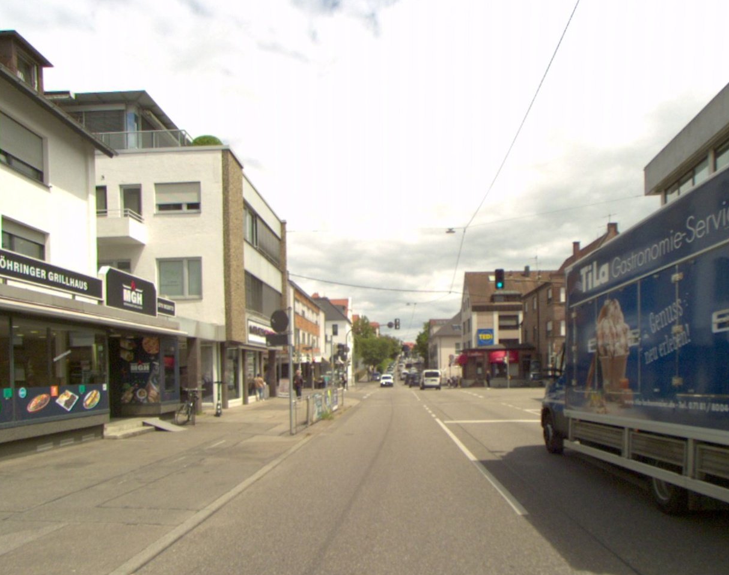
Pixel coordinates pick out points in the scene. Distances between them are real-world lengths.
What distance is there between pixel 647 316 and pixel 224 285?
63.3ft

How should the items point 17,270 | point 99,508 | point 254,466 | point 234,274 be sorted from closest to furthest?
point 99,508 < point 254,466 < point 17,270 < point 234,274

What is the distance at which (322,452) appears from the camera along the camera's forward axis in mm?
11415

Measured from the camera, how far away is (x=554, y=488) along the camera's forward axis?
7313mm

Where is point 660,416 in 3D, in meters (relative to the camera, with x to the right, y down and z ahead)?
(3.04, 1.34, 5.45)

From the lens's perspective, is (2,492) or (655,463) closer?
(655,463)

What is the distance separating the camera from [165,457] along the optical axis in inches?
422

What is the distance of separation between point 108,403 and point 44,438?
2512mm

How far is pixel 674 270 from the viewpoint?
5.35m

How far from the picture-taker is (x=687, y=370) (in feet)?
16.3

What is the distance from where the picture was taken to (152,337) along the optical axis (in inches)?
606

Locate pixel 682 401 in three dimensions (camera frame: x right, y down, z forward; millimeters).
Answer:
(2997, 1089, 5018)

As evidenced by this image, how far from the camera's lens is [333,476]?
870 cm

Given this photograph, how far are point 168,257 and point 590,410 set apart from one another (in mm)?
19761

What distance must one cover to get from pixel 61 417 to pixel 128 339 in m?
4.91

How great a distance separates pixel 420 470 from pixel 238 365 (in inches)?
732

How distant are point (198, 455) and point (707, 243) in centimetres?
969

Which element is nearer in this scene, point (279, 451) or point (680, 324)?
point (680, 324)

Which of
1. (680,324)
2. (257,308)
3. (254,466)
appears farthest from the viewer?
(257,308)

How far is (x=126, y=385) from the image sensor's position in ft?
51.3

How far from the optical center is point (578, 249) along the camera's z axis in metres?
54.8

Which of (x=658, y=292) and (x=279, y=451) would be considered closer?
(x=658, y=292)

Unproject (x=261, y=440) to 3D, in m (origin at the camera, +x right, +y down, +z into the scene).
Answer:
(-2.61, 3.90, 13.39)
